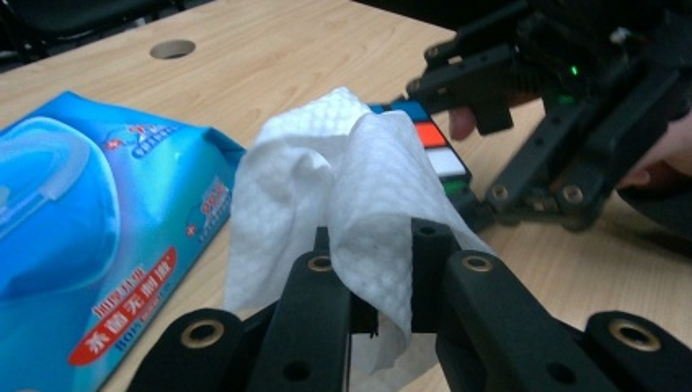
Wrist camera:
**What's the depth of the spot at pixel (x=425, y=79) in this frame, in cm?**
Approx. 17.4cm.

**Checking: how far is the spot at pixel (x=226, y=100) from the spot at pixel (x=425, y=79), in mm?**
Approx. 221mm.

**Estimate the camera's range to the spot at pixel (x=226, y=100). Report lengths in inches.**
Approx. 13.0in.

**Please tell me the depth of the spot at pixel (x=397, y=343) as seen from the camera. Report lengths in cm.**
Approx. 8.2cm.

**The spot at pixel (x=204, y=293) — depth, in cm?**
Approx. 19.9cm.

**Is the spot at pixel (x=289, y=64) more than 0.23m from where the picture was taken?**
Yes.

